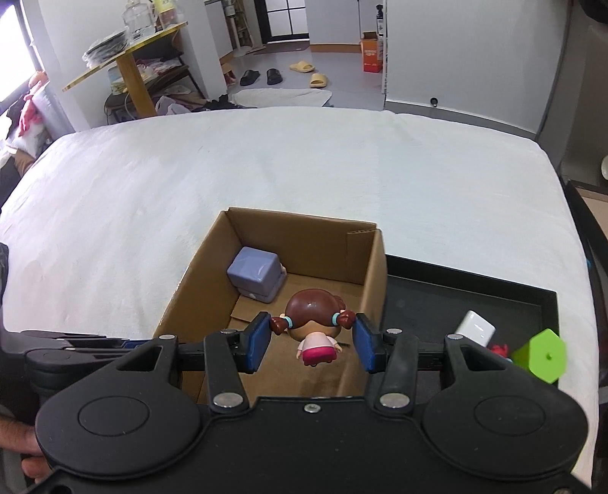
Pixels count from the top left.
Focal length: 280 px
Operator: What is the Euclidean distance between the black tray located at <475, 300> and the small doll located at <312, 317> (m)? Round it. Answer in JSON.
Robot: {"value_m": 0.23}
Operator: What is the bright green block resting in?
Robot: The bright green block is in the black tray.
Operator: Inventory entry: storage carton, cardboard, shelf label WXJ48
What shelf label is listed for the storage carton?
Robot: The storage carton's shelf label is WXJ48.
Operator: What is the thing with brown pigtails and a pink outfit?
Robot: It is a small toy doll.
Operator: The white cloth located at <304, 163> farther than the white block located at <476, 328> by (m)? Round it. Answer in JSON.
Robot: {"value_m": 0.21}
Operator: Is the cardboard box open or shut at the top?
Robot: Open at the top.
